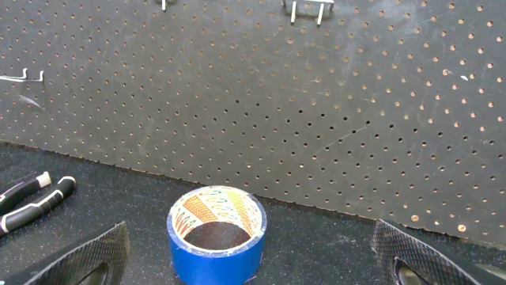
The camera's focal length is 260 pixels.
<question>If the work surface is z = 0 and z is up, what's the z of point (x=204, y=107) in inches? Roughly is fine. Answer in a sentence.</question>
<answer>It's 4 in up.</answer>
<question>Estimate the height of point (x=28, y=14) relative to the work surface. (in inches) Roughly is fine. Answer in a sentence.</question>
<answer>It's 7 in up.</answer>
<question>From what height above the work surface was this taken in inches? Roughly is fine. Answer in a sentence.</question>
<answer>It's 9 in up.</answer>
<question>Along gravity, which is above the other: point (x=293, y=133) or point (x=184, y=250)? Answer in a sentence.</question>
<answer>Point (x=293, y=133) is higher.</answer>
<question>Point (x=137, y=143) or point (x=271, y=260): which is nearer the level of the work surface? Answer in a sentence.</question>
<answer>Point (x=271, y=260) is lower.</answer>
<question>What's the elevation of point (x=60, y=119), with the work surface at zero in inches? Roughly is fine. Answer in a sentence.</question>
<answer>It's 2 in up.</answer>
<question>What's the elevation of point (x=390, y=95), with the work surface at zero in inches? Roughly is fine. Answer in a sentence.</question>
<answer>It's 6 in up.</answer>
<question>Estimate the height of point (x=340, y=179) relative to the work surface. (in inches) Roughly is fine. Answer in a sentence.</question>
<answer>Its height is 2 in.</answer>
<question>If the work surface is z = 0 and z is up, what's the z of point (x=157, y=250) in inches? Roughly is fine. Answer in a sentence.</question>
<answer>It's 0 in up.</answer>
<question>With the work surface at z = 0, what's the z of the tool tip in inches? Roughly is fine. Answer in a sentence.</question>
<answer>The drop is 6 in.</answer>
